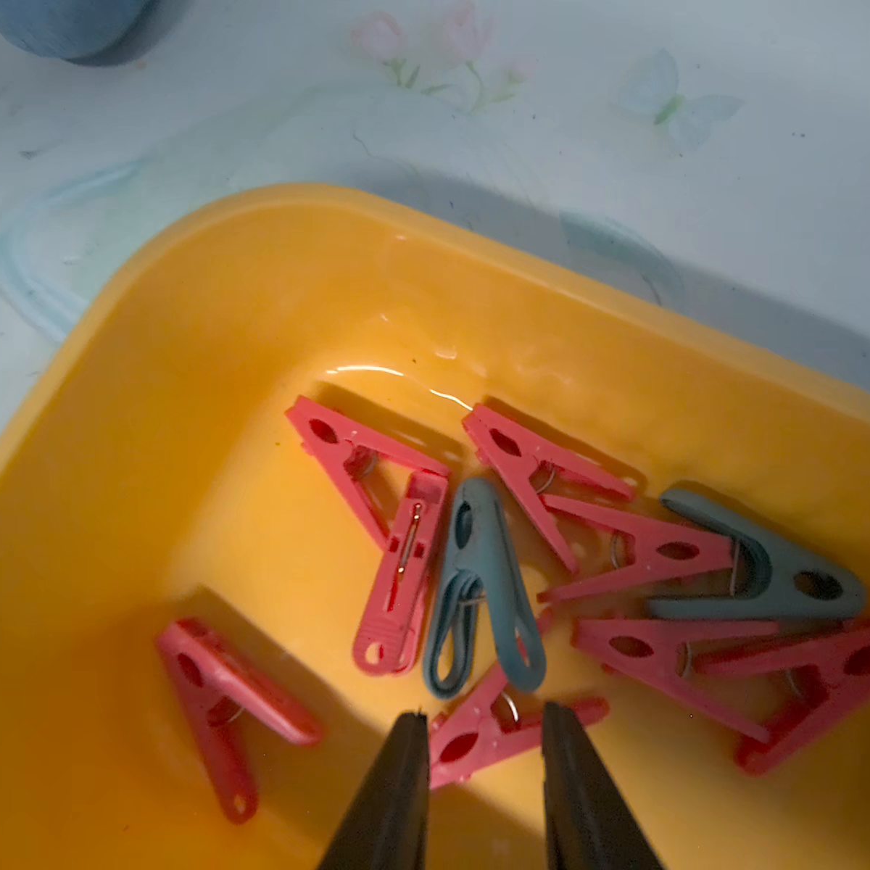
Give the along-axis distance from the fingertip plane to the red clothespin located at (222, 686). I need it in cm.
3.7 cm
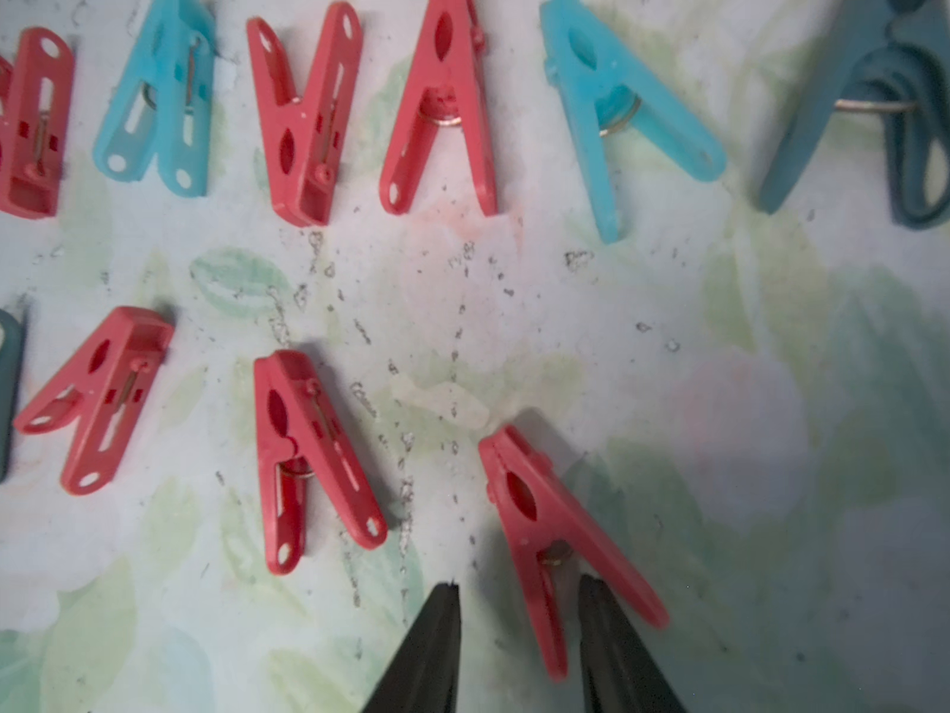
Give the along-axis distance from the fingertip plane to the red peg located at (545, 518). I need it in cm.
0.6 cm
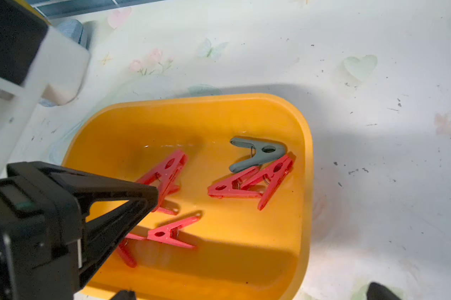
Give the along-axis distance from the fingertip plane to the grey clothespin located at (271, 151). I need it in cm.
16.4 cm
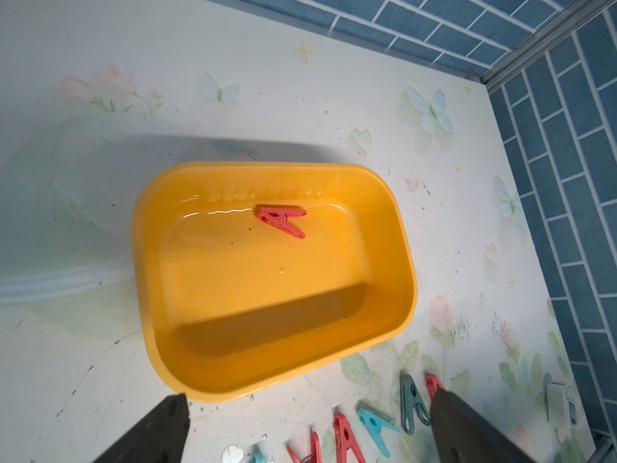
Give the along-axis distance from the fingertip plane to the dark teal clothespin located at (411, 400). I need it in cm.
13.6 cm
